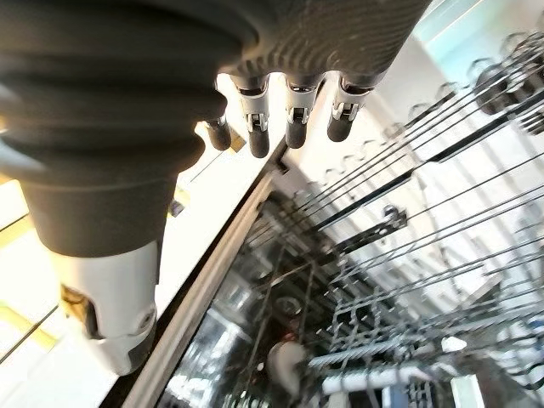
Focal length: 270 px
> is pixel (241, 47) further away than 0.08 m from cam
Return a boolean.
False
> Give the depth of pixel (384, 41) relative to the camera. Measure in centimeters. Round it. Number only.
8
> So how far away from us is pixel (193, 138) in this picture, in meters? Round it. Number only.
0.06
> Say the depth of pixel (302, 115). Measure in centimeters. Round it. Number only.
17
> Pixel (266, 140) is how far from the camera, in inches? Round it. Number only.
7
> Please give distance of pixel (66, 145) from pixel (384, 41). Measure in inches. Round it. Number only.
3
